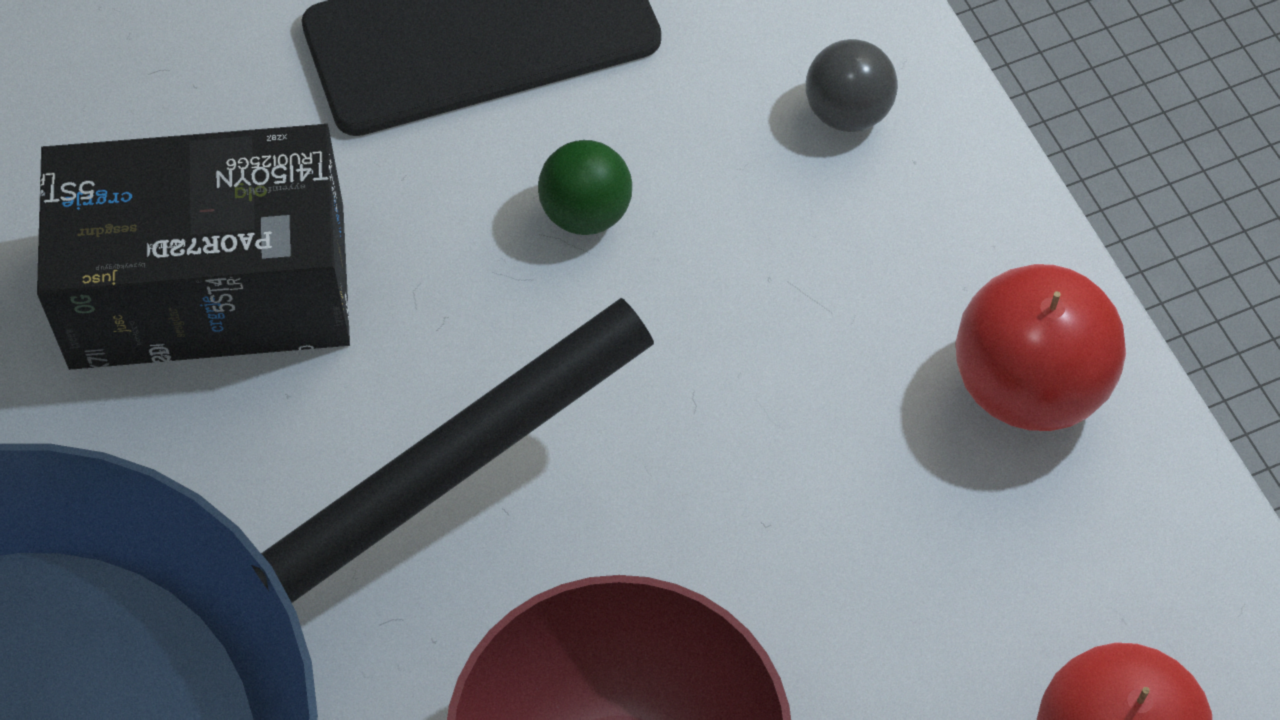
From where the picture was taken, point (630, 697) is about 34.4 in away.
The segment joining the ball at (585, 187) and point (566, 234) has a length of 1.5 in.
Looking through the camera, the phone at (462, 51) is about 40.2 in away.
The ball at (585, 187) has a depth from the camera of 37.4 in.
